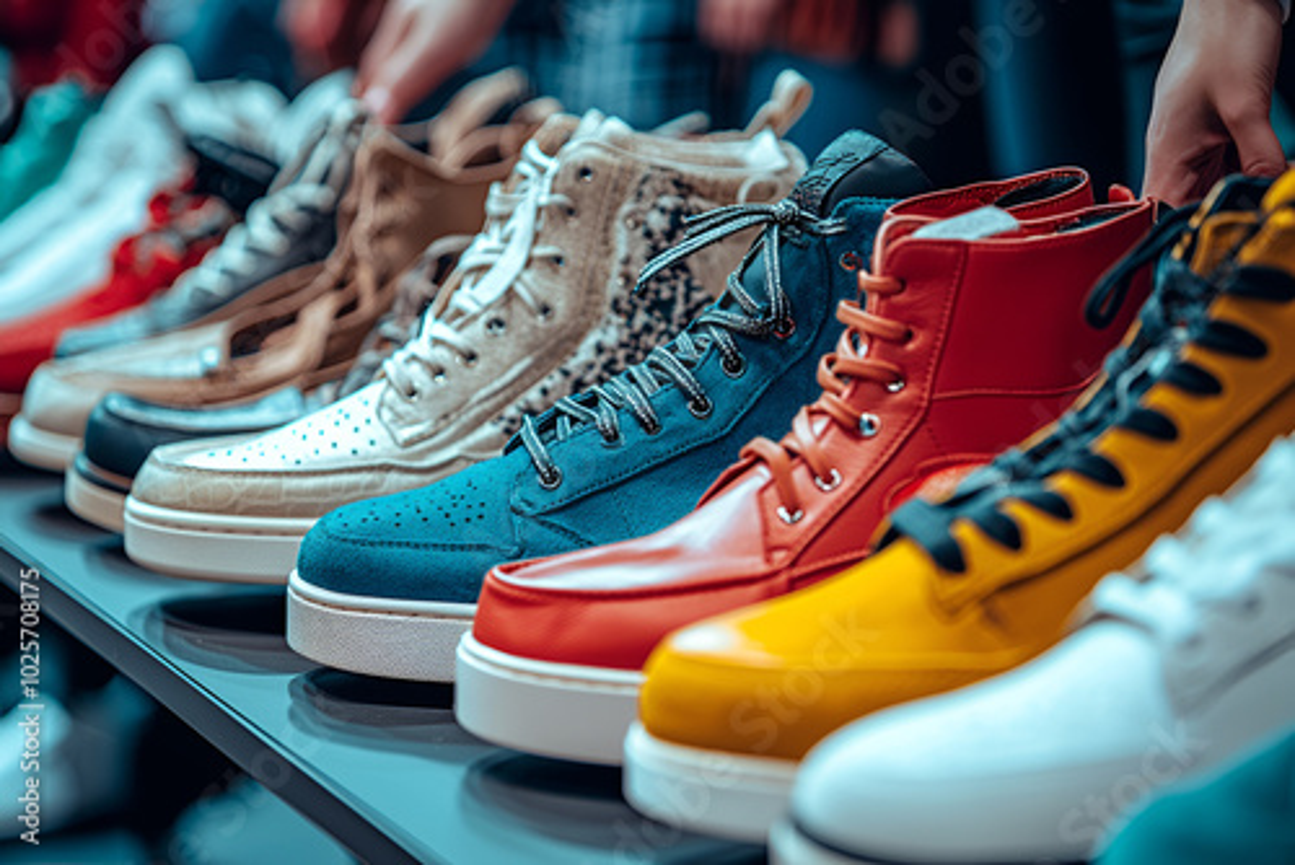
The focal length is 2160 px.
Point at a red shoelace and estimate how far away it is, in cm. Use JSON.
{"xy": [835, 397], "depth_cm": 65.2}
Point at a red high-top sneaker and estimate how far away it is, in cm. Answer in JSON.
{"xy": [830, 477], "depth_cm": 64.4}
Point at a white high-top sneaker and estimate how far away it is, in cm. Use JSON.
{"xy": [477, 345], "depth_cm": 83.5}
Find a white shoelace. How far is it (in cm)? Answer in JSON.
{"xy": [488, 270], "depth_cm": 86.0}
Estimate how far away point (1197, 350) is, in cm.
57.8
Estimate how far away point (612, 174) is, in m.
0.823
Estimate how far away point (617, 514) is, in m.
0.723
